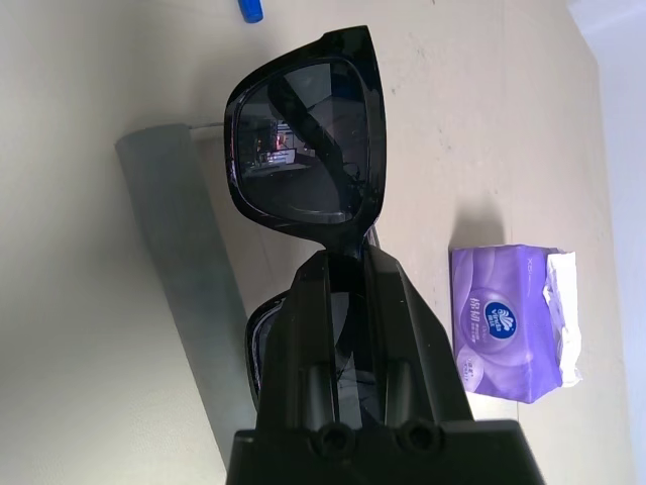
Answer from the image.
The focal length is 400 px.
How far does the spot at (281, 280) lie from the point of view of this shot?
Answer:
8.6 inches
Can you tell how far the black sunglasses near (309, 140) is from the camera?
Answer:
5.1 inches
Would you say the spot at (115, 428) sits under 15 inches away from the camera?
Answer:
yes
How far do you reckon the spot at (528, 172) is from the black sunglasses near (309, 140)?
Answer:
18.7 inches
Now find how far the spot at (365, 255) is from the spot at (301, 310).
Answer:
1.3 inches
